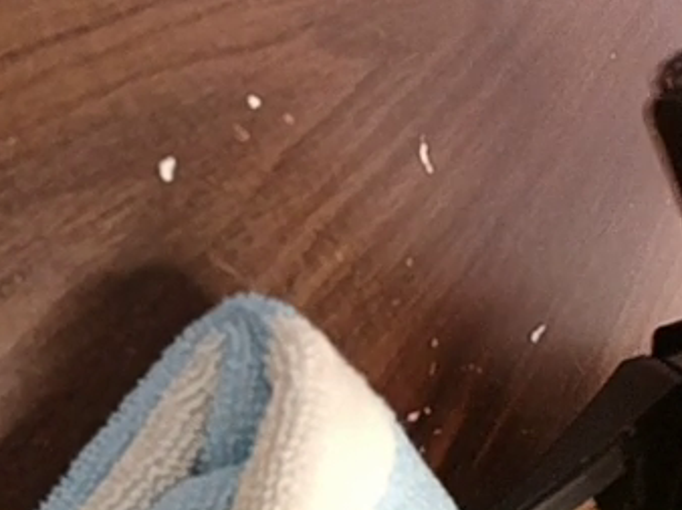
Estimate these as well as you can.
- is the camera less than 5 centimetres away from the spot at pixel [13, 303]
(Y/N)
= N
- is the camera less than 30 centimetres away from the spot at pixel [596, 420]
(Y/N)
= Y
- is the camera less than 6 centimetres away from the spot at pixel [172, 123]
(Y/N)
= N
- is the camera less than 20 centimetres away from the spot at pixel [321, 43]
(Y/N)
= Y
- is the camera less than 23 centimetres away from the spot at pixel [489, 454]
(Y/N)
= Y
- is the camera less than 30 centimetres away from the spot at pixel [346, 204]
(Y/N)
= Y
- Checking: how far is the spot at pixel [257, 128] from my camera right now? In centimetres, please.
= 11.2
